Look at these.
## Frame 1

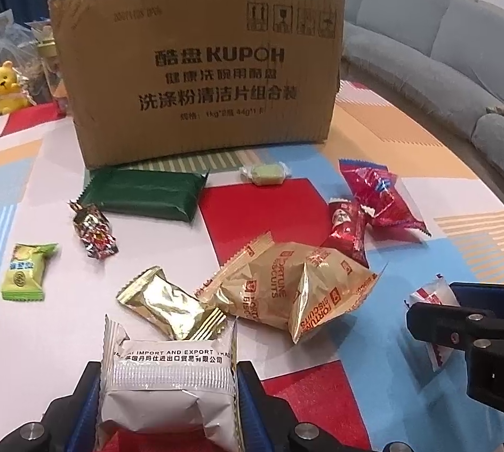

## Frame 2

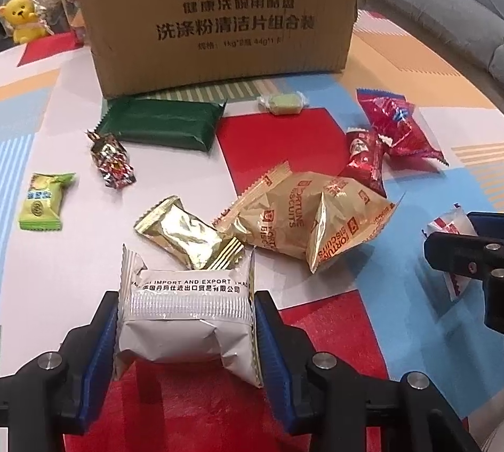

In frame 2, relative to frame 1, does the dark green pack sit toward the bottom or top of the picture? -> top
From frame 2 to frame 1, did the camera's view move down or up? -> up
